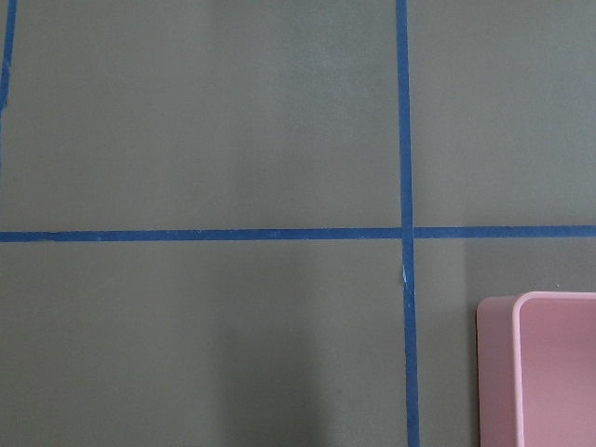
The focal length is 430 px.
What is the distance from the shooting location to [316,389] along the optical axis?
0.38 meters

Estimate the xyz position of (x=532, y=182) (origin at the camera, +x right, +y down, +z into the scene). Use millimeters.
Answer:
(209, -36, 386)

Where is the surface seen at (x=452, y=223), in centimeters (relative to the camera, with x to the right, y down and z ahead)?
(13.8, 0.1, 38.8)

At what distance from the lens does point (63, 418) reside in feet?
1.30

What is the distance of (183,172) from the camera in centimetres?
41.4

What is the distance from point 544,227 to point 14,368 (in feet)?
1.66

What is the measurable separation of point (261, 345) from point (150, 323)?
0.11 m

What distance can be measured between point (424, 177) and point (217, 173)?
0.19 metres

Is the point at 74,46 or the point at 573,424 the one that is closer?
the point at 573,424

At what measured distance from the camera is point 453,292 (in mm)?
381

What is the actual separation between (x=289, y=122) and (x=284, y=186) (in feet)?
0.20

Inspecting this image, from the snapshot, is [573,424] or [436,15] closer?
[573,424]

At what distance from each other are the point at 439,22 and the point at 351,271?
0.25 meters

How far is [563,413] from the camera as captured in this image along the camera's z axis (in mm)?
361

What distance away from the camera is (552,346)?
0.37 meters

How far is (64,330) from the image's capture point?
0.41 metres

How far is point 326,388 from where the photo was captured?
381mm

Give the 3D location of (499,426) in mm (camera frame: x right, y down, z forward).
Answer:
(144, 147, 309)

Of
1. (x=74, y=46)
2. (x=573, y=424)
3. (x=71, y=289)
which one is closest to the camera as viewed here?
(x=573, y=424)

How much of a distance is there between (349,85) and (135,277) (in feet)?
0.89

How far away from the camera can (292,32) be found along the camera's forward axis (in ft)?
1.38

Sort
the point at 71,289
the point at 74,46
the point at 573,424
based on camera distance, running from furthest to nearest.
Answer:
the point at 74,46 → the point at 71,289 → the point at 573,424

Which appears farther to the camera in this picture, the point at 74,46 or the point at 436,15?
the point at 74,46
